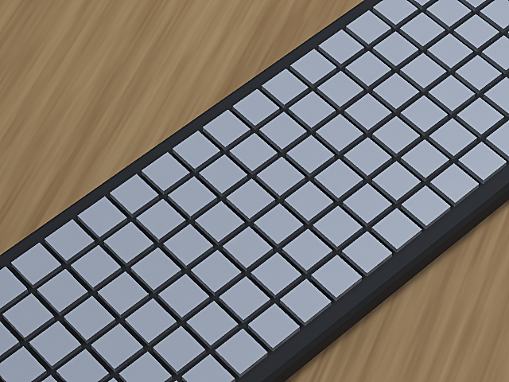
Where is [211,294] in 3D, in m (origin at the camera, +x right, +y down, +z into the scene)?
(-0.019, 0.046, 0.697)

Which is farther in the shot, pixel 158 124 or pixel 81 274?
pixel 158 124

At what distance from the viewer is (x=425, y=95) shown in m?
0.763

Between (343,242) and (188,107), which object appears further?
(188,107)

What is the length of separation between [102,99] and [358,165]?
0.446ft

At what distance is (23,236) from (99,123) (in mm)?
74

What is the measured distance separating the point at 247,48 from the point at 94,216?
0.136 metres

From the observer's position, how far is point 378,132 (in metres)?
0.746

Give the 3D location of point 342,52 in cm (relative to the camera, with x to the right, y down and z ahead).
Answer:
(4.3, -6.8, 77.5)

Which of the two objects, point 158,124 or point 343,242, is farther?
point 158,124

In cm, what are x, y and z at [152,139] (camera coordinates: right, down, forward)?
(-5.0, -2.5, 76.4)

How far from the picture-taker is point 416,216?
0.718m

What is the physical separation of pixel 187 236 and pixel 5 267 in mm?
83

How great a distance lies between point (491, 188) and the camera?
731mm

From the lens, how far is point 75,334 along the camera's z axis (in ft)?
2.246

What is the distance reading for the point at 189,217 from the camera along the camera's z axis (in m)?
0.719

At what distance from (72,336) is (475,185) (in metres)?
0.198

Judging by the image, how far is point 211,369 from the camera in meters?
0.671

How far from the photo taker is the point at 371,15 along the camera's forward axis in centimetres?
78.9

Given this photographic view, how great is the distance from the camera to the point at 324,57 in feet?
2.535

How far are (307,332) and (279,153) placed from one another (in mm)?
98
